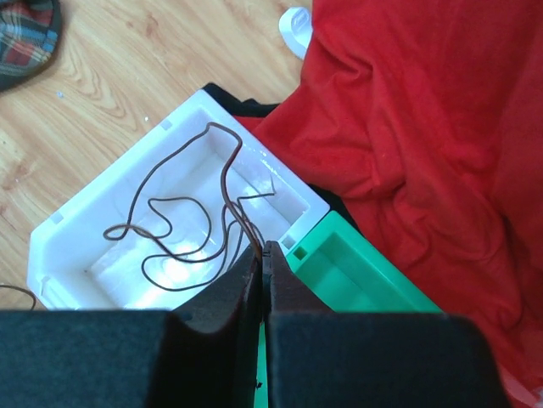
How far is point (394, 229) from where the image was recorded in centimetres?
29.3

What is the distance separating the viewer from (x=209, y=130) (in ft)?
0.87

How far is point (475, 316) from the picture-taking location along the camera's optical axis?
0.27 meters

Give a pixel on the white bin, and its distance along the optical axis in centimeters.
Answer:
[93, 205], 23.4 centimeters

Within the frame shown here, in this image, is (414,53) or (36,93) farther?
(36,93)

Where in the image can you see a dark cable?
(182, 199)

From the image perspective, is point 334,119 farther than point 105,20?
No

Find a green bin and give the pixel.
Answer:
(349, 272)

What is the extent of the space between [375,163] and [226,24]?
0.695ft

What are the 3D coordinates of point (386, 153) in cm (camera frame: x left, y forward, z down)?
(-7.9, 24.8, -3.5)

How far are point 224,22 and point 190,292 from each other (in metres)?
0.26

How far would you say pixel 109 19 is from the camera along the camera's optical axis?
1.160ft

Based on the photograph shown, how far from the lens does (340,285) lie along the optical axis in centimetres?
29.3

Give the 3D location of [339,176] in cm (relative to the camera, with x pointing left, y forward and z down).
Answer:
(-5.0, 26.5, -2.0)

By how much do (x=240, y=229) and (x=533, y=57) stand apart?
22.2cm

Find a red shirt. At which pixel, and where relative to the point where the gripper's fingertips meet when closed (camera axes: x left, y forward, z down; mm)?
(476, 170), offset (-163, 130, -45)

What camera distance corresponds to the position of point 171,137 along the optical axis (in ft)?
0.81

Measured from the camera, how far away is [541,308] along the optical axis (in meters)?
0.26

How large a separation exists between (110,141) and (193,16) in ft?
0.48

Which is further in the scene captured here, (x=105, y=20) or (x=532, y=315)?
(x=105, y=20)

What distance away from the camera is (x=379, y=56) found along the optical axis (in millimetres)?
265
